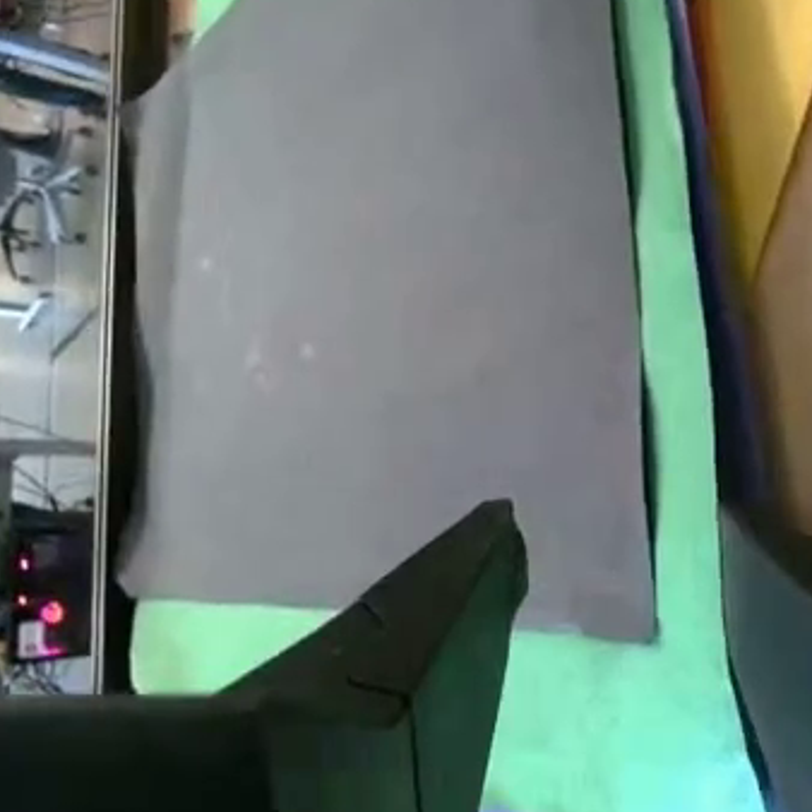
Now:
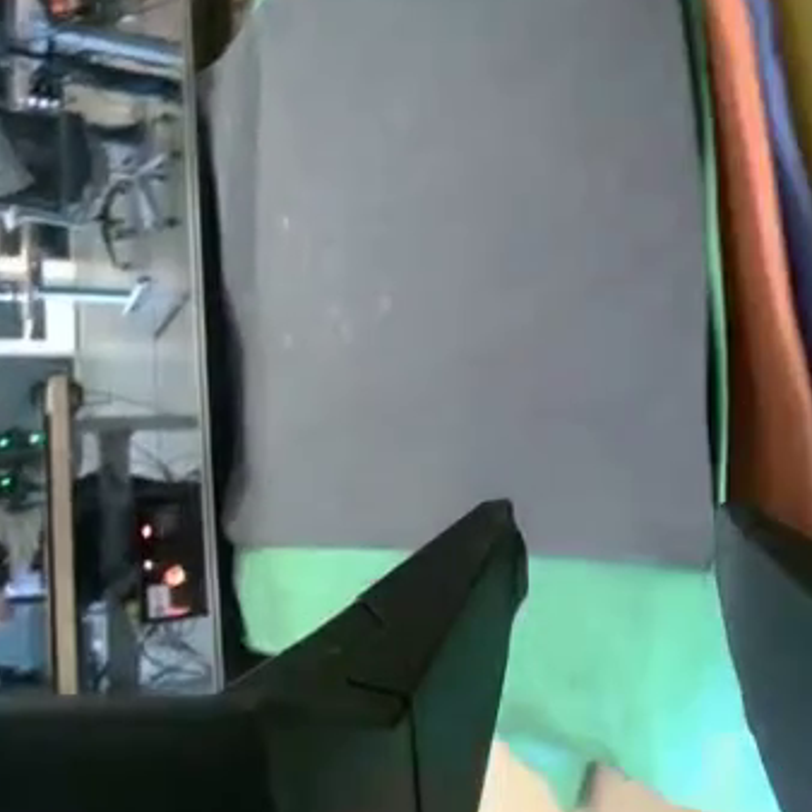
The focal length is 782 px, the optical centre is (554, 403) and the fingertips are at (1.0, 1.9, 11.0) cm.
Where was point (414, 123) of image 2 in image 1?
[347, 182]
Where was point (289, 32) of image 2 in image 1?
[226, 72]
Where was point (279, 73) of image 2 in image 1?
[212, 112]
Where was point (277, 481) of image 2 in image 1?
[179, 527]
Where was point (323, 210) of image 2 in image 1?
[247, 251]
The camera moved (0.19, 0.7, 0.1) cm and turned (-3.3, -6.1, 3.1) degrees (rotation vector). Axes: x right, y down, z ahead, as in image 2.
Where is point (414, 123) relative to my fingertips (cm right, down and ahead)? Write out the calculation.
In image 1: (347, 182)
Lens distortion: small
Corrected for the turn = (347, 182) rotated by (3.3, 6.1, -3.1) degrees = (418, 148)
Disparity in y = 148 - 123 = 25 px
Pixels from centre = 148 - 403 = -255 px
Depth = (focal length * move down - pixels from centre * move ahead) / disparity = (782 * 0.7 - (-255) * 0.1) / 25 = (547.4 - (-25.5)) / 25 = 572.9 / 25 = 22.9 cm
Right of the camera = (x - centre x) * depth / focal length = (414 - 554) * 22.9 / 782 = -4.1 cm
Down from the camera = (y - centre y) * depth / focal length = (123 - 403) * 22.9 / 782 = -8.2 cm
From the fingertips = (right, down, depth) - fingertips = (-4.1, -8.2, 22.9) - (1.0, 1.9, 11.0) = (-5.1, -10.1, 11.9) cm
Between the fingers? no
